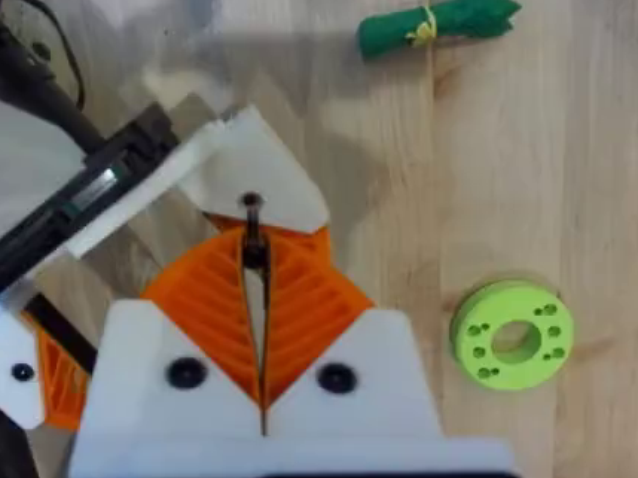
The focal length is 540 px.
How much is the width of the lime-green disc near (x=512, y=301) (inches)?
3.6 inches
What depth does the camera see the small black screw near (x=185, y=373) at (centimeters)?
13.8 centimeters
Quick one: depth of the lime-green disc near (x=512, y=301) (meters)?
0.404 meters
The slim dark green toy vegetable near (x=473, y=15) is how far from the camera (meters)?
0.340 meters
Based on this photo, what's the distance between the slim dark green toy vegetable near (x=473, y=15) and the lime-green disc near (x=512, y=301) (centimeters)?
20.5 centimeters
